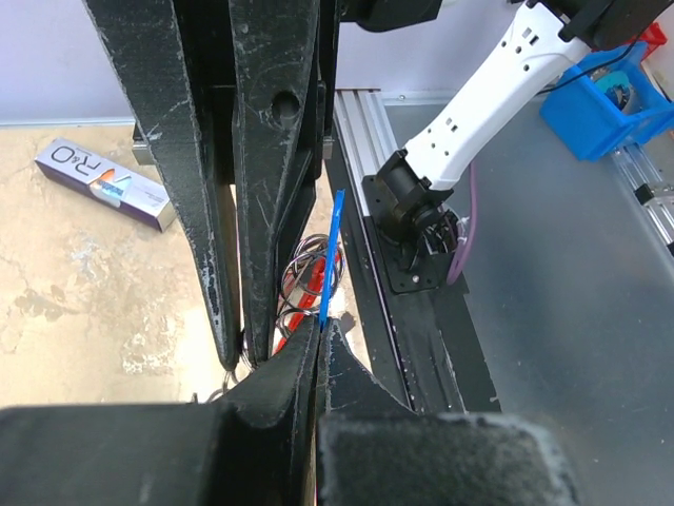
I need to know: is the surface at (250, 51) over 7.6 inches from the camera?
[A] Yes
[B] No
B
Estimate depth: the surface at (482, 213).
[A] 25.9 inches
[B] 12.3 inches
A
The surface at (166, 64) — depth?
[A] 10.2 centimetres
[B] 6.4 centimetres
A
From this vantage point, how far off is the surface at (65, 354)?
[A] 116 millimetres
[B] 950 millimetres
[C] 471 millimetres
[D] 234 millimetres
C
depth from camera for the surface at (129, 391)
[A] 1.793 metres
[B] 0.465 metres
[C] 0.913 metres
B
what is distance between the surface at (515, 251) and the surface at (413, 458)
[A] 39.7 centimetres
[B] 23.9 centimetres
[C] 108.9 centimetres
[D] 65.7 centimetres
D
